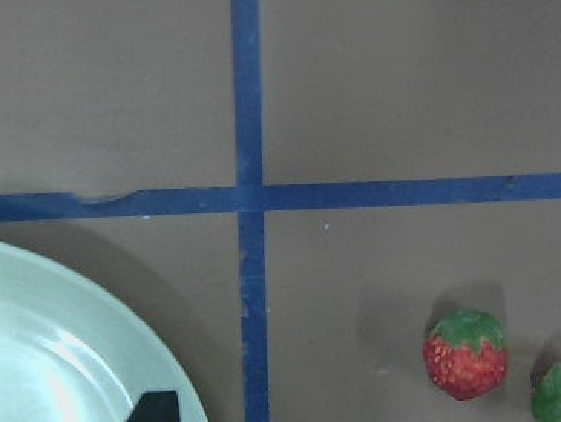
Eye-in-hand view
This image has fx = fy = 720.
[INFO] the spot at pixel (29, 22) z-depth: 25.6 cm
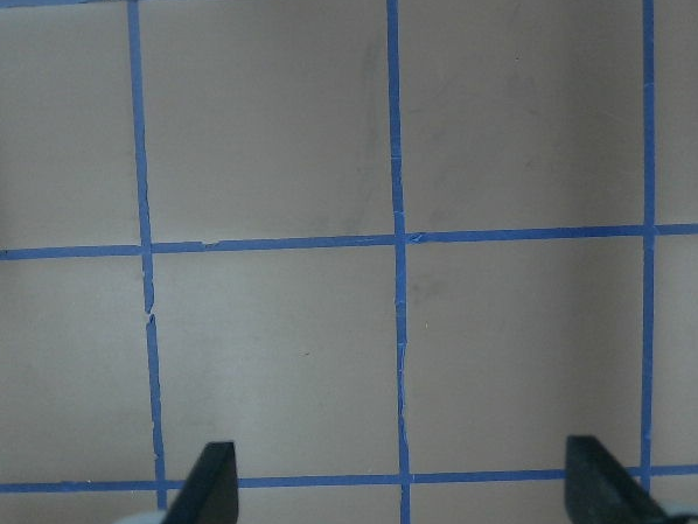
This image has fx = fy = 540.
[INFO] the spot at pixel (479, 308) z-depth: 52.5 cm
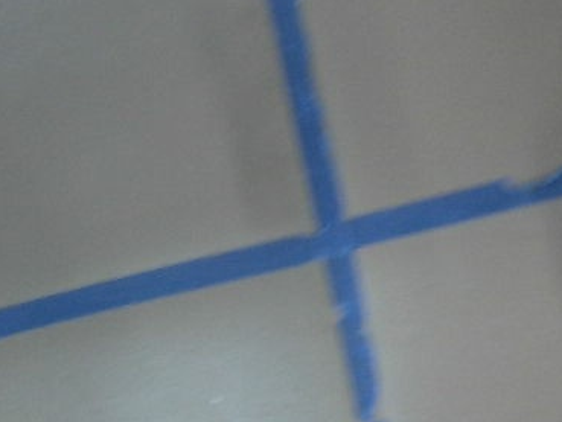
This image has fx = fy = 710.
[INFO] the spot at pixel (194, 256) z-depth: 23.0 cm
